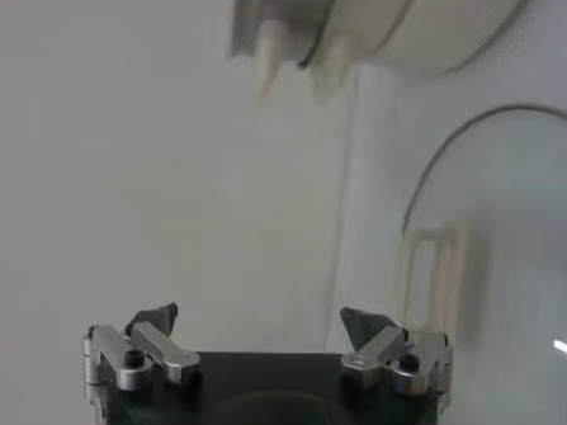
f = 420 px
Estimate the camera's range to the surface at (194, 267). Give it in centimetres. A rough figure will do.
70

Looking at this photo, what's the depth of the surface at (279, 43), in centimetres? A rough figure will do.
34

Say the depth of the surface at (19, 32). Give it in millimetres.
614

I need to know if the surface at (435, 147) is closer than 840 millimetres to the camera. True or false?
true

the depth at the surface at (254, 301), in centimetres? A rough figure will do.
72

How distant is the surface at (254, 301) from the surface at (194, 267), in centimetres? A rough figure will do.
12

